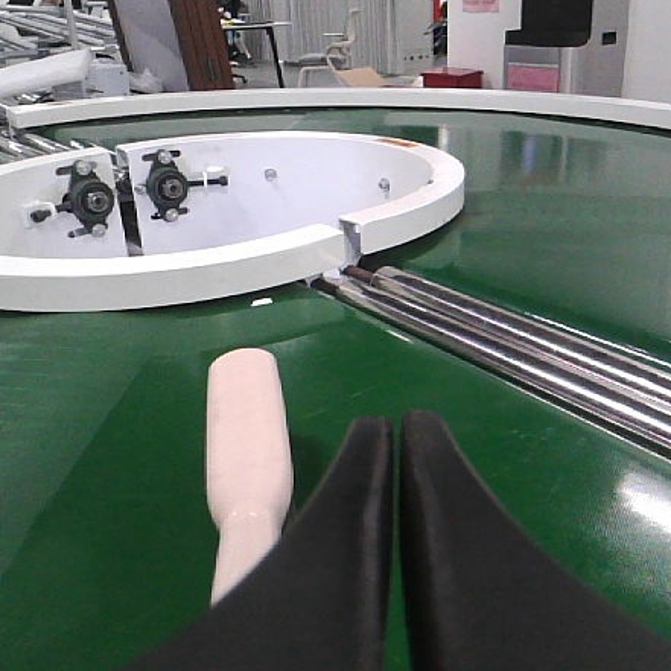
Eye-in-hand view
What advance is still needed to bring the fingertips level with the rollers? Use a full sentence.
The fingertips would draw level with the rollers after a forward move of 0.337 m.

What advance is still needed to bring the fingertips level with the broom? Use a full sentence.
The fingertips would draw level with the broom after a forward move of 0.172 m.

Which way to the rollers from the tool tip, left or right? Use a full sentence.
Aligning the TCP with the rollers requires a shift to the right.

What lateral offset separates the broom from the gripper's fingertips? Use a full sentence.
The lateral shift required before the jaws line up with the broom is 0.059 m to the left.

